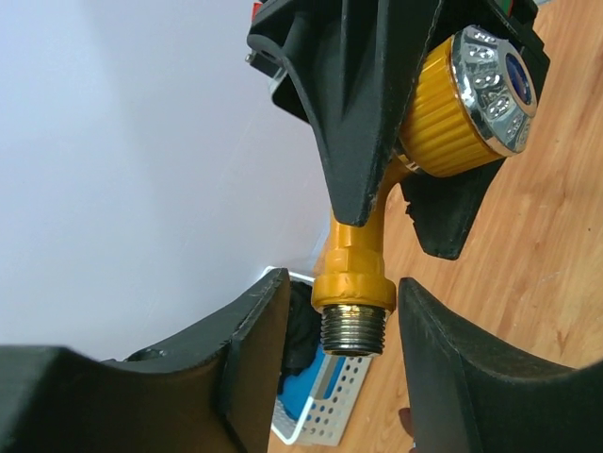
Prompt: How distant is the spot at <320, 245> from the spot at <446, 76> (centimeters)? Digits only.
Response: 74.0

Prompt: please estimate depth for the spot at <141, 139>
Give it in centimeters. Digits only.
Response: 68.4

Prompt: Estimate how far from the lens the spot at <300, 342> is. Give it in centimeters. Digits only.
Response: 62.1

Prompt: Check whether the distance from the camera to the spot at <320, 245> is below 40 cm. Answer yes or no.
Response: No

Prompt: Quick one: depth of the spot at <552, 352> (centimeters)? Digits only.
Response: 36.9

